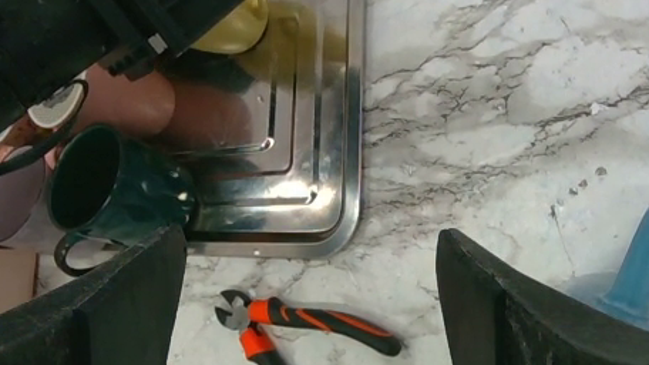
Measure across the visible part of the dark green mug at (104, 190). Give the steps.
Physical size ~ 10.1 cm
Edges: (51, 217), (169, 160)
Apparent size = sqrt((169 - 51)**2 + (217 - 160)**2) = 131 px
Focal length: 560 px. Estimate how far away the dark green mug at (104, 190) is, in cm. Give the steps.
Depth = focal length * physical size / apparent size = 560 * 10.1 / 131 = 43.2 cm
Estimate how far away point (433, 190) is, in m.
0.37
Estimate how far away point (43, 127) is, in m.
0.45
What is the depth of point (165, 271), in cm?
13.4
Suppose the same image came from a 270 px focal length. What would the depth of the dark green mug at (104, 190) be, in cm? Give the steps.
Depth = focal length * physical size / apparent size = 270 * 10.1 / 131 = 20.8 cm
